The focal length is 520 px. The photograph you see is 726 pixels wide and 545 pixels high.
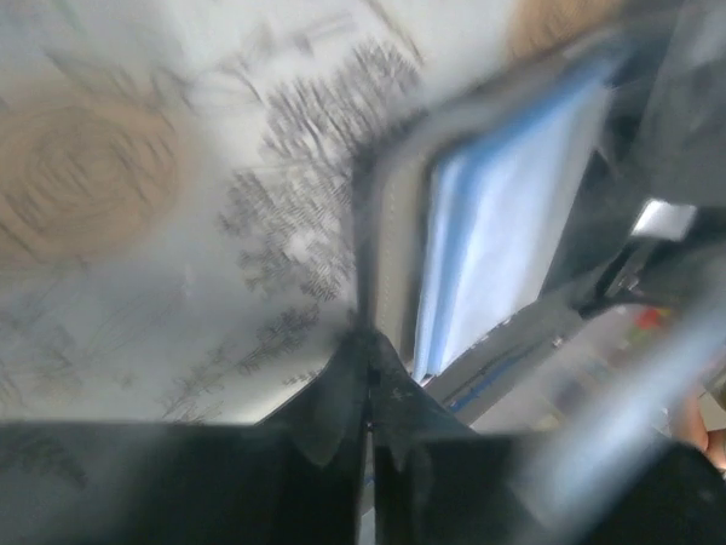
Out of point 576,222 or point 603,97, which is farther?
point 576,222

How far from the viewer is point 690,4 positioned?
143 mm

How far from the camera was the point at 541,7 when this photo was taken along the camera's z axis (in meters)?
0.11

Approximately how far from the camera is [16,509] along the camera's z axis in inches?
1.23

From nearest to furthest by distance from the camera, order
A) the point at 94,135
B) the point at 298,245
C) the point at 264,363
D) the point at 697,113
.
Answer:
1. the point at 94,135
2. the point at 298,245
3. the point at 264,363
4. the point at 697,113

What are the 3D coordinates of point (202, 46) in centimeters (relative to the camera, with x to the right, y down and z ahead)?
(-2.0, -2.9, 6.7)

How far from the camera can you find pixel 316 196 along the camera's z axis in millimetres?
100

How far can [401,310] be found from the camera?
148mm

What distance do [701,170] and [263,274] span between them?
15.3 centimetres

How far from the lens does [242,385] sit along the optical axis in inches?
4.99

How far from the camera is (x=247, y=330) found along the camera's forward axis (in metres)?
0.11

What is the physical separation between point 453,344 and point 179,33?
131 mm

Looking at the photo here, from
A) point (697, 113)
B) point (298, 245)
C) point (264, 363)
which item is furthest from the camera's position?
point (697, 113)

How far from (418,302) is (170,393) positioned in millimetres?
70

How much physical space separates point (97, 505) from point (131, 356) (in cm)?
6.9

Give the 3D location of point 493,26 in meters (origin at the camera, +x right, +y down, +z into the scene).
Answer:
(0.025, -0.048, 0.101)

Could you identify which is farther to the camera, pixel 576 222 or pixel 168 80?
pixel 576 222

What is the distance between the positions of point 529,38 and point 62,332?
10.6 cm

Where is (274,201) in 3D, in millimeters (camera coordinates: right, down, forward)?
(-16, -13, 93)

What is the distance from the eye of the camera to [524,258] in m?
0.17

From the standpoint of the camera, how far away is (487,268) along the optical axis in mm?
154

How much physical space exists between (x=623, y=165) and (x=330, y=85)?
12.6 centimetres

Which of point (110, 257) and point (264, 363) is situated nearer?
point (110, 257)
